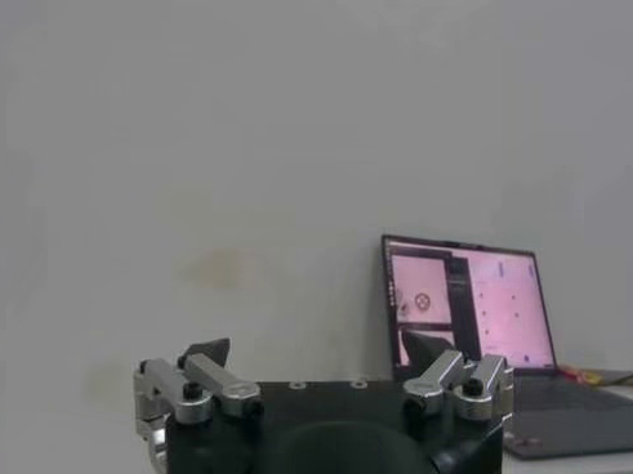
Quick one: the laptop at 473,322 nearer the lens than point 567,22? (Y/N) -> Y.
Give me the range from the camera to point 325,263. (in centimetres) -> 73.6 centimetres.
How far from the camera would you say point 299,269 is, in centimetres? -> 72.0 centimetres.
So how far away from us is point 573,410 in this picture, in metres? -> 0.591 metres.
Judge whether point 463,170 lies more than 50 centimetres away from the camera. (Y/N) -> Y.
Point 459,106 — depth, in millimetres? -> 872 millimetres.
